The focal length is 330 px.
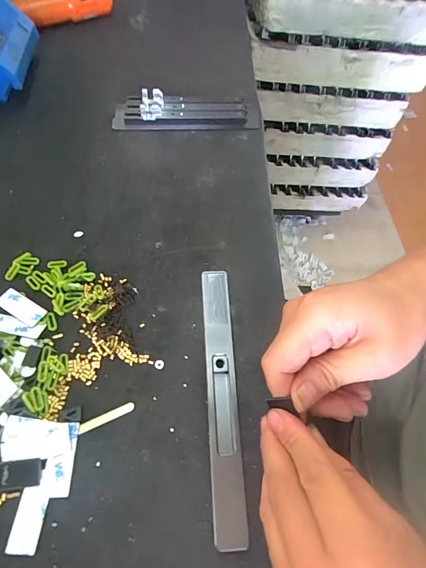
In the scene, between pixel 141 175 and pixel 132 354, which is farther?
pixel 141 175

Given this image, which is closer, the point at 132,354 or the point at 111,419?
the point at 111,419

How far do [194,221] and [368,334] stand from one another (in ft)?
0.790

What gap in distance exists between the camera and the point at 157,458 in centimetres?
26.2

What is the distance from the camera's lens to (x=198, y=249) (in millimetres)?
367

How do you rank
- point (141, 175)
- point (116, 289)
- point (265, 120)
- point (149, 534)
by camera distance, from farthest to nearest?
point (265, 120)
point (141, 175)
point (116, 289)
point (149, 534)

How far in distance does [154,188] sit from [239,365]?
9.44 inches

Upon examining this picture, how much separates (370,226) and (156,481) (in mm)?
1306

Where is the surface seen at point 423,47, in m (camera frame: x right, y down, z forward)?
(0.510, -0.573, 0.799)

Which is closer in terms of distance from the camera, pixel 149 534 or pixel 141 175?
pixel 149 534

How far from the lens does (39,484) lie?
0.813ft

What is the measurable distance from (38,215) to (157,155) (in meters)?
0.166

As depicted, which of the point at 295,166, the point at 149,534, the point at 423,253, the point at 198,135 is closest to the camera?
the point at 149,534

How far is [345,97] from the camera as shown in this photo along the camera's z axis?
0.891 metres

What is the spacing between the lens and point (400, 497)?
28.2 cm

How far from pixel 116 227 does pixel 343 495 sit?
32.1 centimetres

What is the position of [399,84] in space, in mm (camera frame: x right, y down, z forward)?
(497, -532, 880)

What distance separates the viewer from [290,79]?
0.838 metres

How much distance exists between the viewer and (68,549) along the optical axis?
0.231m

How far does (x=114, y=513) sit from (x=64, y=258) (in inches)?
9.39

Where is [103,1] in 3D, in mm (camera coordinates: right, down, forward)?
(-192, -495, 577)

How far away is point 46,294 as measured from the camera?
0.326m

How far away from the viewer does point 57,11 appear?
0.575 metres
